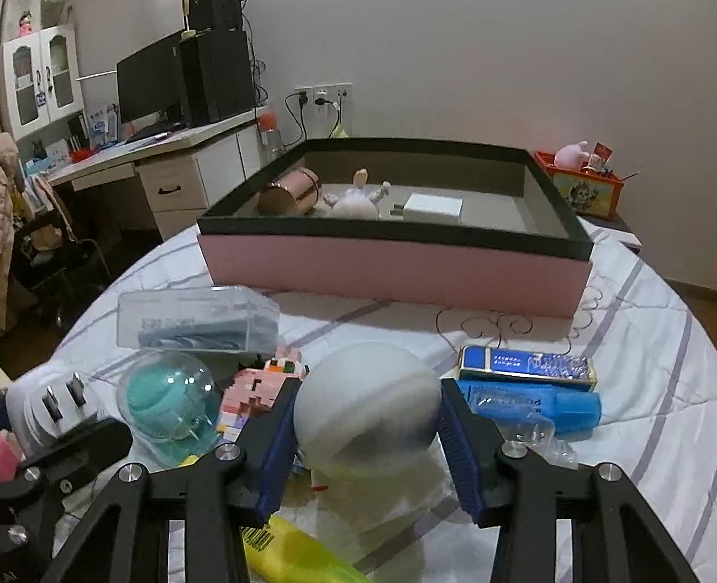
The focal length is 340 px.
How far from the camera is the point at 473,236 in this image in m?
0.190

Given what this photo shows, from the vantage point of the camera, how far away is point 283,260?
23.4 cm

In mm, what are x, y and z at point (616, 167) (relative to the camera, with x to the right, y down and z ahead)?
(1060, -526, 1044)

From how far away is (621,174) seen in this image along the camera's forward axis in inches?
41.37

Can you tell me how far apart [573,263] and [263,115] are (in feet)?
4.423

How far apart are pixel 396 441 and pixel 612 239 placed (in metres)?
0.340

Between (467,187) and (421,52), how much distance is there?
3.311 feet

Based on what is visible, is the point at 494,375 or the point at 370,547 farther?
the point at 494,375

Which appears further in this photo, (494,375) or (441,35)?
(441,35)

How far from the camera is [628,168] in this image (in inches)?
40.21

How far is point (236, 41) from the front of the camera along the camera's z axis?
998mm

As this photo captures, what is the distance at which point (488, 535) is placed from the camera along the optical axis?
0.347ft

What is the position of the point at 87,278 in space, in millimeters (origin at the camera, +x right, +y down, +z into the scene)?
(-1485, -86, 1430)

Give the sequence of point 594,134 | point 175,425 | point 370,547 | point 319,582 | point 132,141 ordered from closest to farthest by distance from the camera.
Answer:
point 319,582
point 370,547
point 175,425
point 594,134
point 132,141

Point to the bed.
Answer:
[667,366]

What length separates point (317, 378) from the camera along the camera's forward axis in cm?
9.9

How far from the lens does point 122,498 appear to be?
0.174ft

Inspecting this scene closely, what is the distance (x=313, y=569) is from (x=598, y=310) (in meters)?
0.239
